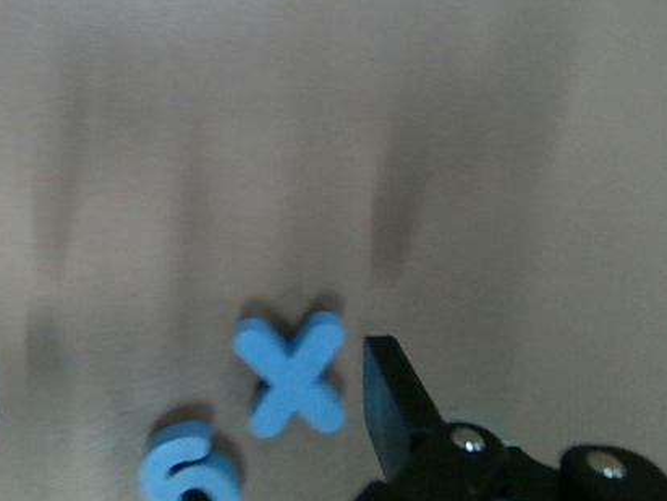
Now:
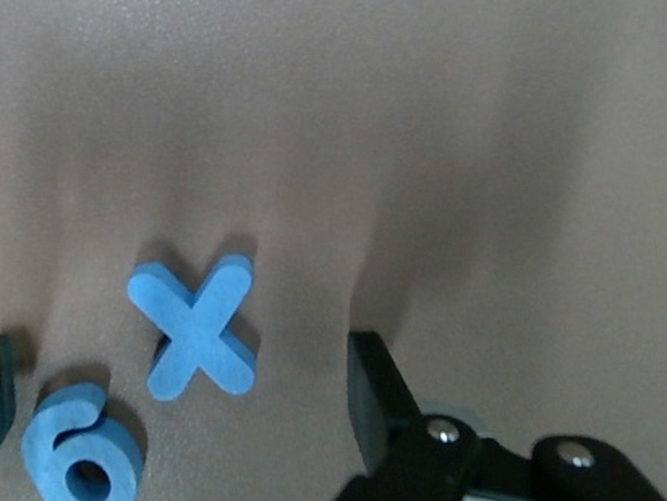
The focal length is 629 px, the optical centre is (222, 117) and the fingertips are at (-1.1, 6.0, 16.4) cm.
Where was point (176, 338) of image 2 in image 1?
[276, 384]
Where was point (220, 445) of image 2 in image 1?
[313, 475]
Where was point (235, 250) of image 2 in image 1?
[326, 307]
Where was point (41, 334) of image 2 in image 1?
[141, 372]
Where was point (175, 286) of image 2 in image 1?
[276, 339]
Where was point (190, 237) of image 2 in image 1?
[286, 296]
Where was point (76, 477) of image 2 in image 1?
out of view
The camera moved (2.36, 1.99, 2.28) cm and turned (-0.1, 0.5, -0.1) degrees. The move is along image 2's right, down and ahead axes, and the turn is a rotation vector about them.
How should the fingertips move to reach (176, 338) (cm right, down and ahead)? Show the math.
Same point in image 1: (276, 384)
Lens distortion: small
With the camera's turn undone = (276, 384) rotated by (0.1, -0.5, 0.1) degrees = (270, 383)
Shift in x = 270 - 176 = 94 px
Pixels from centre = 270 - 222 = 48 px
Depth = (focal length · move right - pixels from centre · move ahead) / shift = (629 · 2.36 - 48 · 2.28) / 94 = (1484.44 - 109.44) / 94 = 1375 / 94 = 14.6 cm
Right of the camera = (x - centre x) · depth / focal length = (176 - 222) · 14.6 / 629 = -1.1 cm
Down from the camera = (y - centre y) · depth / focal length = (338 - 117) · 14.6 / 629 = 5.1 cm
Offset = (right, down, depth) - fingertips = (-1.1, 5.1, 14.6) - (-1.1, 6.0, 16.4) = (0.0, -0.9, -1.8) cm
Between the fingers? maybe
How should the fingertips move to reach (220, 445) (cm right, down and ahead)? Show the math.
Same point in image 1: (313, 475)
Lens distortion: small
With the camera's turn undone = (313, 475) rotated by (0.1, -0.5, 0.1) degrees = (307, 473)
Shift in x = 307 - 220 = 87 px
Pixels from centre = 307 - 222 = 85 px
Depth = (focal length · move right - pixels from centre · move ahead) / shift = (629 · 2.36 - 85 · 2.28) / 87 = (1484.44 - 193.8) / 87 = 1290.64 / 87 = 14.8 cm
Right of the camera = (x - centre x) · depth / focal length = (220 - 222) · 14.8 / 629 = 0.0 cm
Down from the camera = (y - centre y) · depth / focal length = (445 - 117) · 14.8 / 629 = 7.7 cm
Offset = (right, down, depth) - fingertips = (0.0, 7.7, 14.8) - (-1.1, 6.0, 16.4) = (1.1, 1.7, -1.6) cm
Between the fingers? maybe
